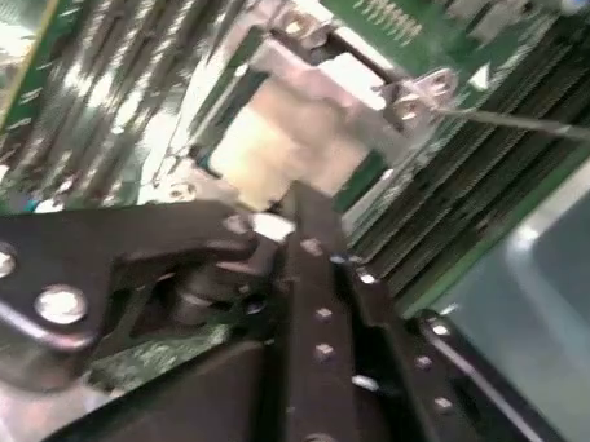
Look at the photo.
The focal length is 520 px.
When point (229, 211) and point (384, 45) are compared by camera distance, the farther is point (384, 45).
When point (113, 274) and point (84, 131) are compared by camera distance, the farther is point (84, 131).
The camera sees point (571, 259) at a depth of 18 centimeters.
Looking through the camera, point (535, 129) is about 18 centimeters away.
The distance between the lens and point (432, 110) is 18 centimeters.
